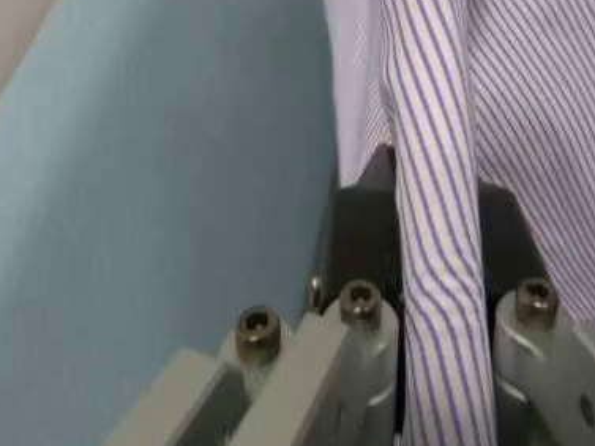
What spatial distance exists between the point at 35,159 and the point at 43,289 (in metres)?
0.081

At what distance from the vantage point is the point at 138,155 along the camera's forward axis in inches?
20.25

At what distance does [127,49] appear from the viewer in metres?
0.517

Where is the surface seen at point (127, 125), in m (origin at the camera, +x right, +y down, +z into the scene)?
(-0.160, -0.071, 0.508)

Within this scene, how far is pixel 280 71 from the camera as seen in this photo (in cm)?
68.2

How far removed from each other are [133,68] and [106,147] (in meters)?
0.068

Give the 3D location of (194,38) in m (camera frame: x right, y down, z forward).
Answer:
(-0.111, -0.153, 0.574)

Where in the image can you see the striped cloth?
(437,278)

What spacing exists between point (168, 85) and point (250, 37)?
0.139m

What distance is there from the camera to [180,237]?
54.7cm

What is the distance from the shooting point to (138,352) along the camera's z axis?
0.503 meters

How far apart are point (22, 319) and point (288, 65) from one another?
39.5 cm

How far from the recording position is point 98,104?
0.492 metres

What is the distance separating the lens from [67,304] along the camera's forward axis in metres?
0.461

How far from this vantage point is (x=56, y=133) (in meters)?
0.467
